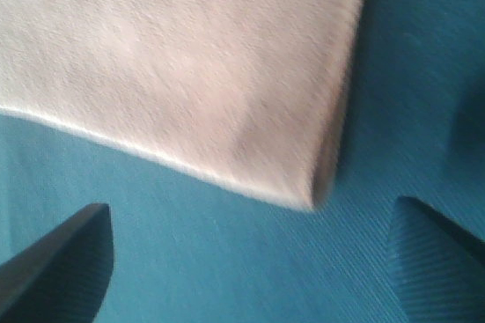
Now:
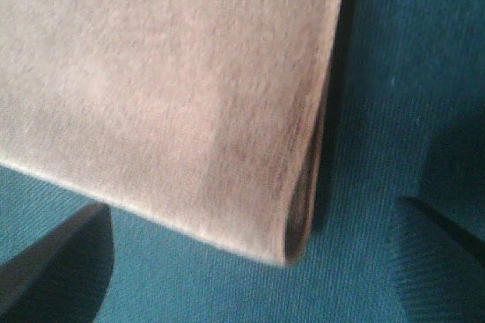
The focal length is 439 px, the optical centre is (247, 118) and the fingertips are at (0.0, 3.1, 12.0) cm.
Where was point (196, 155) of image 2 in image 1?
[226, 108]
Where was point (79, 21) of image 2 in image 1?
out of view
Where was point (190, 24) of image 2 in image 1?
out of view
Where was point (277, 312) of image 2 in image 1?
[300, 257]
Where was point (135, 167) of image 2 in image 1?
[167, 120]
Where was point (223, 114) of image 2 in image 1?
[251, 70]
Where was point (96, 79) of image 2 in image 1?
[126, 36]
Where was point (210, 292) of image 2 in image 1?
[236, 239]
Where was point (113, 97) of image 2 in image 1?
[143, 53]
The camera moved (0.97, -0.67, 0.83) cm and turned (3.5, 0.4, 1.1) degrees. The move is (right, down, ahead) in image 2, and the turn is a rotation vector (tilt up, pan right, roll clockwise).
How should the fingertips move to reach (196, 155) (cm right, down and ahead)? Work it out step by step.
Match in image 1: (226, 108)
Lens distortion: small
Without the rotation = (226, 108) rotated by (-3.5, -0.4, -1.1) degrees = (223, 135)
Shift in x = 223 - 196 = 27 px
Pixels from centre = 223 - 247 = -24 px
Depth = (focal length * move right - pixels from centre * move ahead) / shift = (439 * 0.97 - (-24) * 0.83) / 27 = (425.83 - (-19.92)) / 27 = 445.75 / 27 = 16.5 cm
Right of the camera = (x - centre x) * depth / focal length = (196 - 247) * 16.5 / 439 = -1.9 cm
Down from the camera = (y - centre y) * depth / focal length = (155 - 118) * 16.5 / 439 = 1.4 cm
Offset = (right, down, depth) - fingertips = (-1.9, 1.4, 16.5) - (0.0, 3.1, 12.0) = (-1.9, -1.7, 4.5) cm
Between the fingers? no
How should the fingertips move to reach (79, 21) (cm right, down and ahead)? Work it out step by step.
Match in image 1: out of view, so can't triangulate
Depth: about 17.2 cm
Right of the camera = (x - centre x) * depth / focal length = (79 - 247) * 17.2 / 439 = -6.6 cm
Down from the camera = (y - centre y) * depth / focal length = (21 - 118) * 17.2 / 439 = -3.8 cm
Offset = (right, down, depth) - fingertips = (-6.6, -3.8, 17.2) - (0.0, 3.1, 12.0) = (-6.6, -6.9, 5.2) cm
Between the fingers? no
